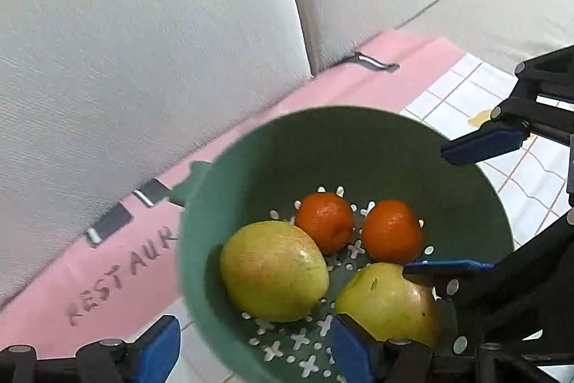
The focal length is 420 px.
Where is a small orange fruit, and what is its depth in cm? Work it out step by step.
Pixel: (325, 217)
Edges: (305, 197), (348, 242)
Size in the image = √((348 − 305)² + (242 − 197)²) = 62 px
True size ≈ 4.3 cm
Depth = focal length × true size ÷ size in the image = 420 × 4.3 ÷ 62 = 29.1 cm
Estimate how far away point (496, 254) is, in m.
0.220
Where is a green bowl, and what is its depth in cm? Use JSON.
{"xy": [378, 154], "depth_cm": 28.8}
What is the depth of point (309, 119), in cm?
27.3
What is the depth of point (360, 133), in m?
0.280
